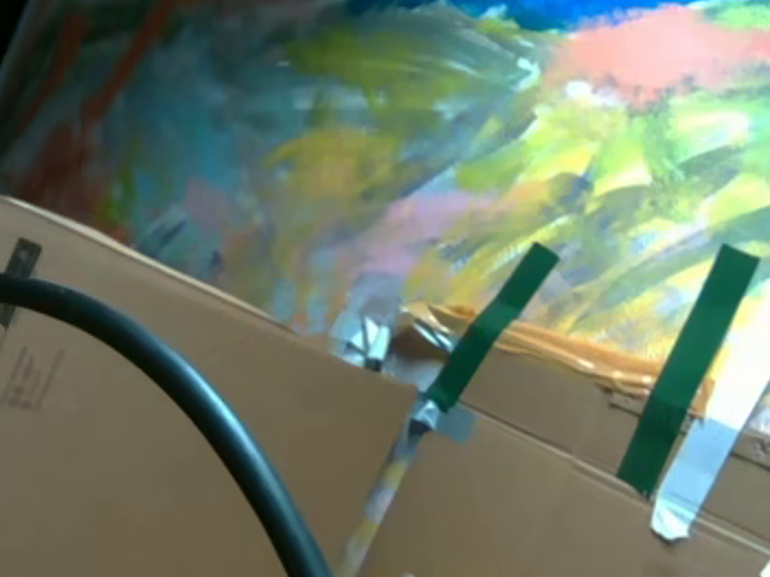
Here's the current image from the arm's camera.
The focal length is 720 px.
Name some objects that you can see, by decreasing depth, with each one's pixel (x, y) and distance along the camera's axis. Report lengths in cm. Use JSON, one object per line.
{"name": "green tape strip", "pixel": [514, 295], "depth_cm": 103.7}
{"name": "green tape strip", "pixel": [703, 334], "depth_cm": 89.7}

